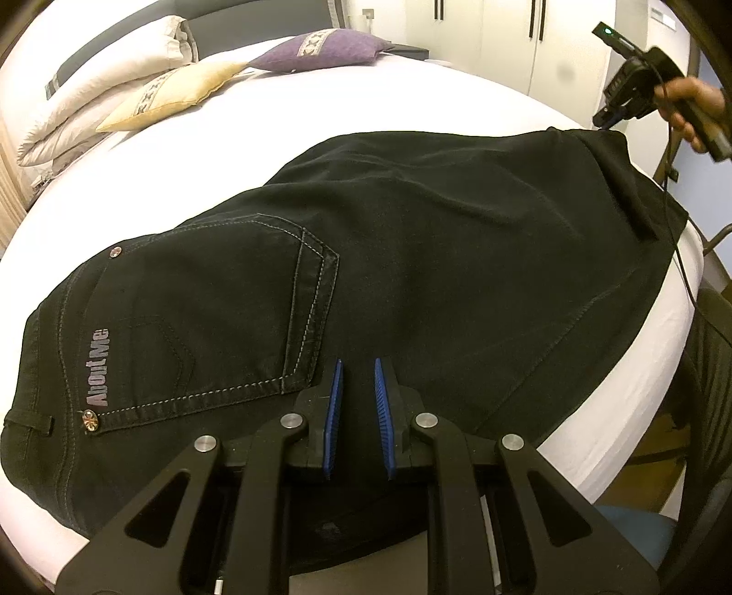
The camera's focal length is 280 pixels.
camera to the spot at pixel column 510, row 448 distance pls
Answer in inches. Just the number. 2.6
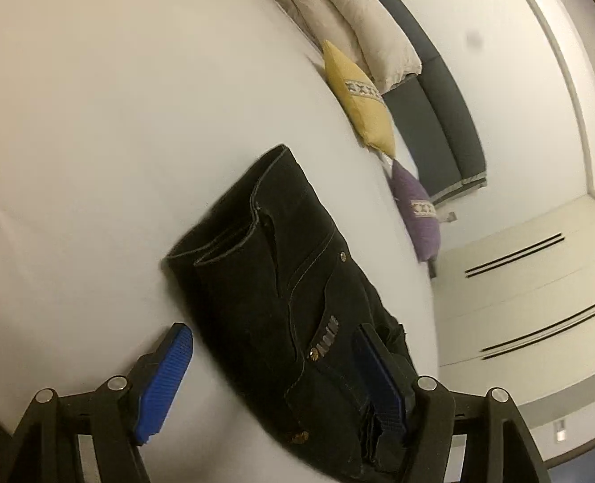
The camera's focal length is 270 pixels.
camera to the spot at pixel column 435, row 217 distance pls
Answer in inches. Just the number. 44.5
